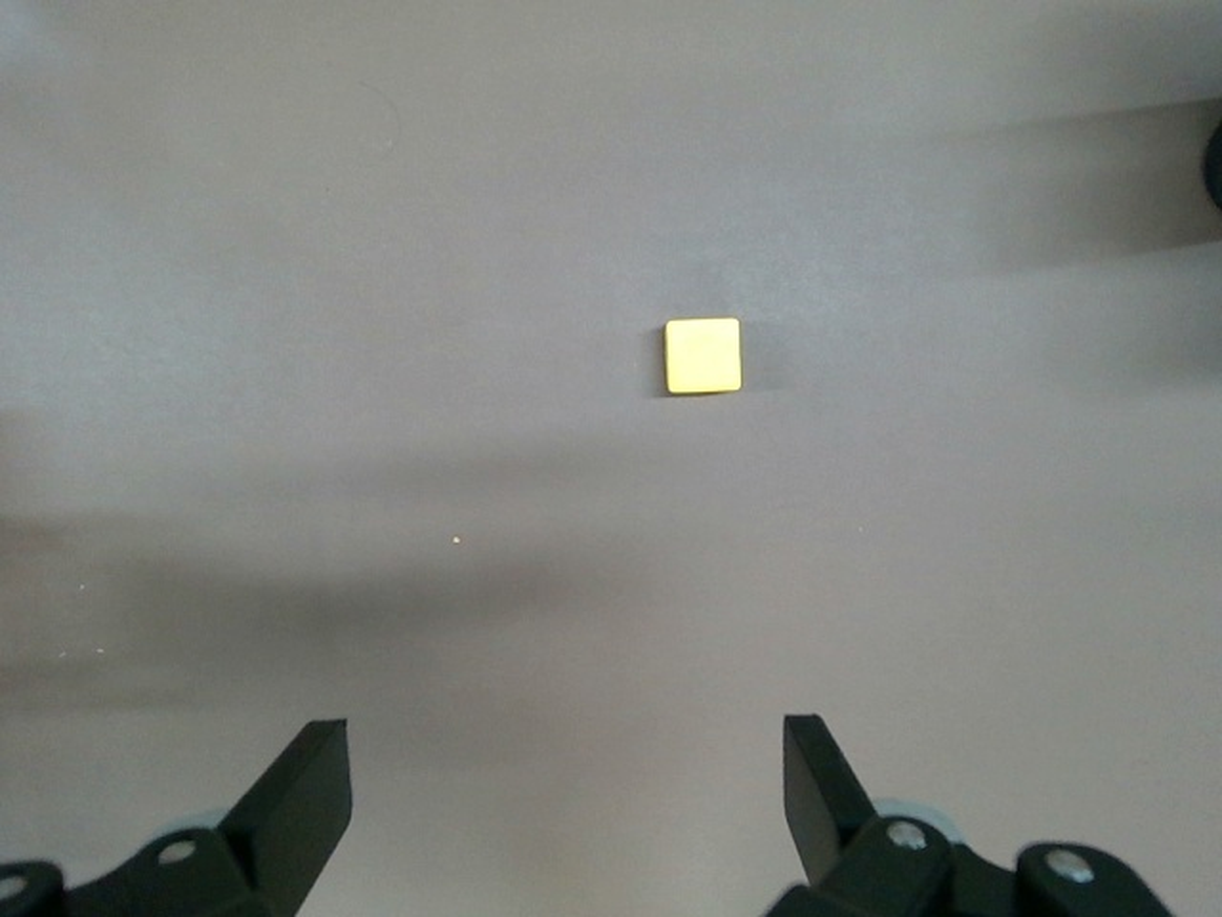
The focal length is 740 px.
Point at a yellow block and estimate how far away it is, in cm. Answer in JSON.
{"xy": [701, 344], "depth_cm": 50.0}
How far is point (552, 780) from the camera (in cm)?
60.4
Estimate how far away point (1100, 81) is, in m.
0.513
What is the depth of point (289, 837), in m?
0.122
